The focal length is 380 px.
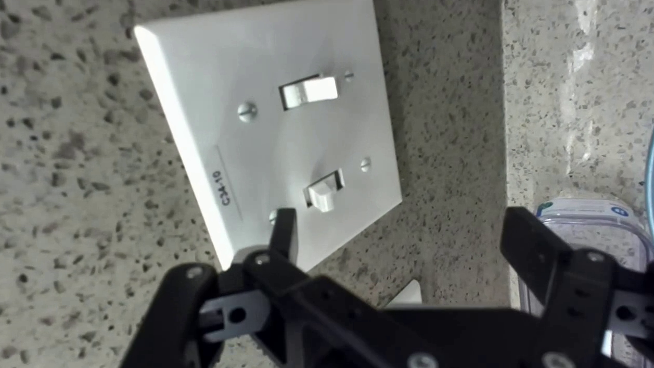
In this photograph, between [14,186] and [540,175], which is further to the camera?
[540,175]

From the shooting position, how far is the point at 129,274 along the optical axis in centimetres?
12.8

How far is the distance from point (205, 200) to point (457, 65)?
19.5 cm

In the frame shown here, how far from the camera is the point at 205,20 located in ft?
0.432

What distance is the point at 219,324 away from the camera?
0.113 m

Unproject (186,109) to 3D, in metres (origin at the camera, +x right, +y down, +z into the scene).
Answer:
(-0.047, -0.025, 0.129)

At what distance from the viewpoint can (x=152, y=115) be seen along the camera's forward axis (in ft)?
0.414

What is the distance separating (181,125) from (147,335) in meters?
0.071

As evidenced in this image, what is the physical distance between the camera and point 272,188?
0.523ft

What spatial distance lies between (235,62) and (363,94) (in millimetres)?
72

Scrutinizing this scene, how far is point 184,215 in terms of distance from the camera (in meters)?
0.138

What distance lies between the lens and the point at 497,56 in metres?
0.295

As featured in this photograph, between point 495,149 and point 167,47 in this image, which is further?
point 495,149

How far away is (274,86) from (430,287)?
0.189 metres

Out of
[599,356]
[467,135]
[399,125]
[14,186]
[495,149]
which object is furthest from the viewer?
[495,149]

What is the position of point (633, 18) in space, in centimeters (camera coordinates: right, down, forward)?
(19.2, -10.4, 23.8)

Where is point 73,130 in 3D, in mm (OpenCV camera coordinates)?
(-74, -15, 112)

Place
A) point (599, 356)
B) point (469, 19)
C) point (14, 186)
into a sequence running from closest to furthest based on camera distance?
point (599, 356) < point (14, 186) < point (469, 19)

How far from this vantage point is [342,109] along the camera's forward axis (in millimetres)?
182

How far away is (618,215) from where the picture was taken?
25.7 cm

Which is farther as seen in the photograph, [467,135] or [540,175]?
[540,175]

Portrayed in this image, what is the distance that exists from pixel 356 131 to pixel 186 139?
8.7 cm

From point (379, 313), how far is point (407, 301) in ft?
0.569
